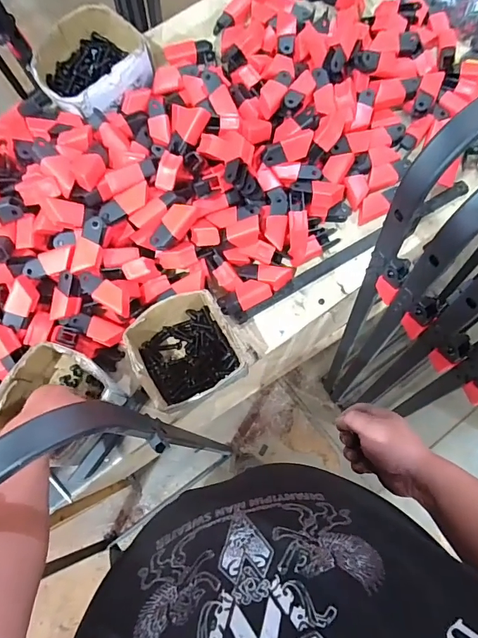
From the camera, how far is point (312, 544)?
0.281 meters

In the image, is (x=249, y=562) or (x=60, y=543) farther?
(x=60, y=543)

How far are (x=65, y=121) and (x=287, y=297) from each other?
1.517ft

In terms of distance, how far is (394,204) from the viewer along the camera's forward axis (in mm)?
498

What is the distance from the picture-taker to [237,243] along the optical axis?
68.4 cm

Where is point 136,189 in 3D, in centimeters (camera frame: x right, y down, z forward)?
(-15.1, -18.9, 65.3)

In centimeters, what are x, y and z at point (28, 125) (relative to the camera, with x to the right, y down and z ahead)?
(-33.4, -30.5, 71.7)

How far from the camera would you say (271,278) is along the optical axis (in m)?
0.683

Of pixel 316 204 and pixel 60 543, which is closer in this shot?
pixel 316 204

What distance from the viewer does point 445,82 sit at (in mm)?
810

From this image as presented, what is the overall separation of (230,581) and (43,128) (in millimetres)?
728

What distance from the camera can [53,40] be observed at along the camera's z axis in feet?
2.541

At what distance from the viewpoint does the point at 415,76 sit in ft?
2.678

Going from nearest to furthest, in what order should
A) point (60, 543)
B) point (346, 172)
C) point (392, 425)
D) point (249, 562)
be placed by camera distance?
point (249, 562) → point (392, 425) → point (346, 172) → point (60, 543)

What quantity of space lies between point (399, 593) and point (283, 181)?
618 mm

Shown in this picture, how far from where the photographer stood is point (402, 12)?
845 mm

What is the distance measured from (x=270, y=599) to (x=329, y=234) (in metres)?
0.586

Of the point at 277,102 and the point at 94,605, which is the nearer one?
the point at 94,605

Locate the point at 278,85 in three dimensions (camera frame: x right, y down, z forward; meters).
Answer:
(0.067, -0.377, 0.723)

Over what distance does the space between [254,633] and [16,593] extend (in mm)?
218

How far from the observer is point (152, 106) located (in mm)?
755

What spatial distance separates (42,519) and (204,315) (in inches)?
14.29

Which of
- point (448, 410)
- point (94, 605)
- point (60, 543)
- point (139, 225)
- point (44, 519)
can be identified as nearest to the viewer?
point (94, 605)
